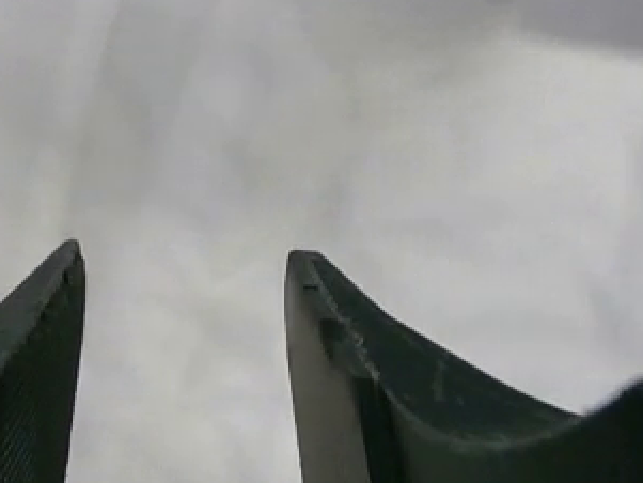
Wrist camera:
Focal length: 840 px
Camera-to-spot at 1,381 range? I need it in cm. No need to be exact. 8
distance the spot at 377,167 and the spot at 635,306
I need it in cm. No need to be exact. 11
Give me the range from the camera to the spot at 635,306. I need it in cm. No need to be exact. 32
Guess how far the spot at 315,30 is from the lens. I need it in cm. No need to be exact. 28
i need the depth for the spot at 377,167
I need it in cm. No need to be exact. 30
Compute the depth of the spot at 411,238 in camera coordinates. I need it in cm. No need to be exact. 30
Please tell me the depth of the spot at 626,364 as seen from the camera. I need it in cm. No need to be exact. 32
